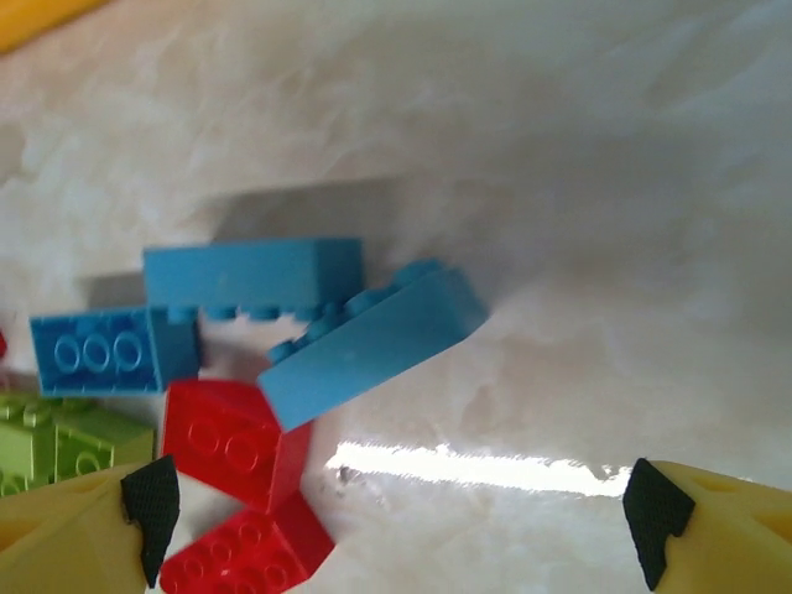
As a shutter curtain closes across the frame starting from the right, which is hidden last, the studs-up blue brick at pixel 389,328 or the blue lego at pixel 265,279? the blue lego
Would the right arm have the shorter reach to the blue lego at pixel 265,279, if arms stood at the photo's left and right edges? no
